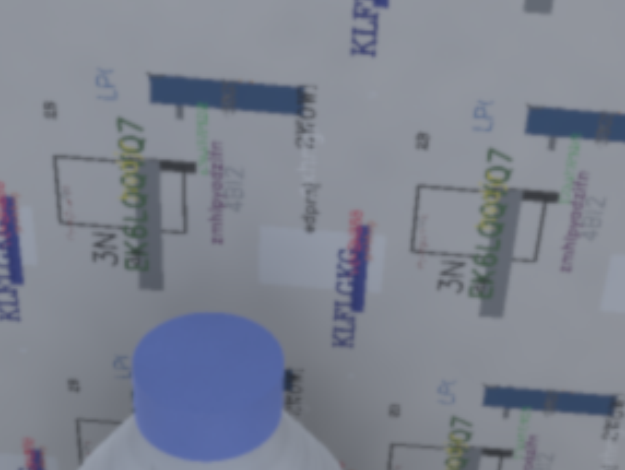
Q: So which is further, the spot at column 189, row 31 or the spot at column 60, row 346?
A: the spot at column 60, row 346
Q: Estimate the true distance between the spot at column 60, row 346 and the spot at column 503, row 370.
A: approximately 105 millimeters
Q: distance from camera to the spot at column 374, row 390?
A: approximately 326 millimeters
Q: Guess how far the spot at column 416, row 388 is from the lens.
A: approximately 324 millimeters
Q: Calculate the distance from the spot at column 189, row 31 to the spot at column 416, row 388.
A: approximately 106 millimeters
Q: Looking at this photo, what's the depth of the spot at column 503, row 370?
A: approximately 319 millimeters
